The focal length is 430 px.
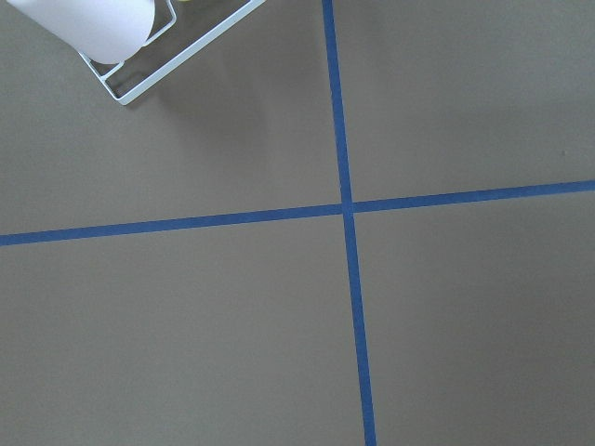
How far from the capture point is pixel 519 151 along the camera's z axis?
0.399 metres

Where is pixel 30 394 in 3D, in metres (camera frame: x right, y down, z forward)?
(-0.248, 0.157, 0.399)

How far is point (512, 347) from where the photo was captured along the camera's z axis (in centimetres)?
38.9

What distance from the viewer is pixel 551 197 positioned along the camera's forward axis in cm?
39.6

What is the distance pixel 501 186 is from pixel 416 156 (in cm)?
8.2

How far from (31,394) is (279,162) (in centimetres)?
31.6

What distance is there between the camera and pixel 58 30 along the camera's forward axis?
0.963 feet

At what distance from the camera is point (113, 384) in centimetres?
39.7

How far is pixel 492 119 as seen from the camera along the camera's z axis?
1.317 feet

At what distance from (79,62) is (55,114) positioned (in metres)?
0.056

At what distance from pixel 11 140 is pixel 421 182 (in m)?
0.393

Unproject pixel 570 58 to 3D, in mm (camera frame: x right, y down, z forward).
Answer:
(255, -157, 403)

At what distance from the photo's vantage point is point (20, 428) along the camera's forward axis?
0.397 meters

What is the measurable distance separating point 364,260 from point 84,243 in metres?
0.263

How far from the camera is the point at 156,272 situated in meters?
0.403

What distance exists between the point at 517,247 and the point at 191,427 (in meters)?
0.339

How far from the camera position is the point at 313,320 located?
0.396 metres

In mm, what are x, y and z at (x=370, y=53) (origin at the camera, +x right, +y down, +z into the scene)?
(68, -163, 409)
